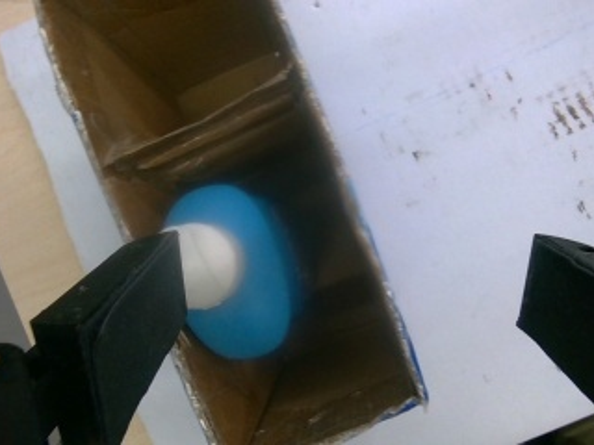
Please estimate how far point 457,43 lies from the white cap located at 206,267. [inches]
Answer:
12.0 inches
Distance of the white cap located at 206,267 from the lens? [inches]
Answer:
5.7 inches
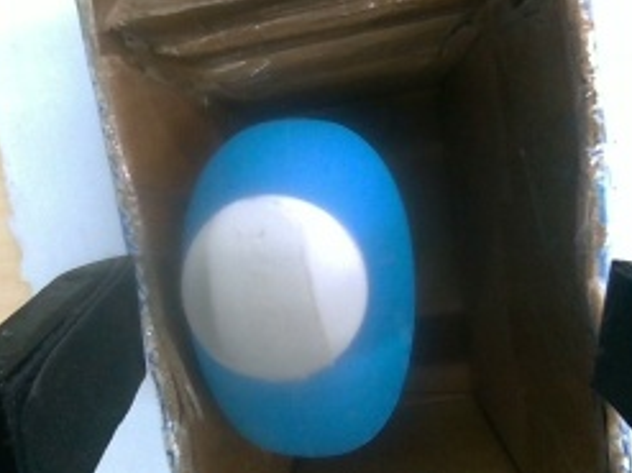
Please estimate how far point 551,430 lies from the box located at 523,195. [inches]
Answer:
2.6 inches
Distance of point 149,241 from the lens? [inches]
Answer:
4.9 inches
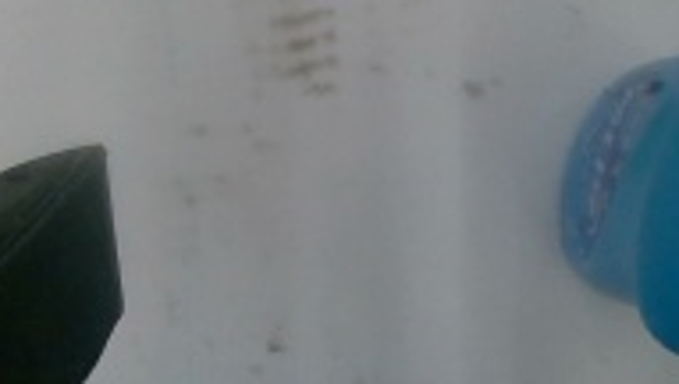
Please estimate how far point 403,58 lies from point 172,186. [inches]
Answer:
4.8 inches
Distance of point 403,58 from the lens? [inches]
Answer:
13.4 inches
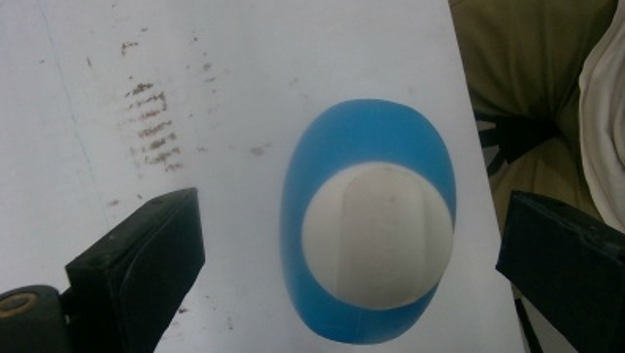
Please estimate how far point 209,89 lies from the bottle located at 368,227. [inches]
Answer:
9.2 inches
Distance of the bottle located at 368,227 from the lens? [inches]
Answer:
2.6 inches
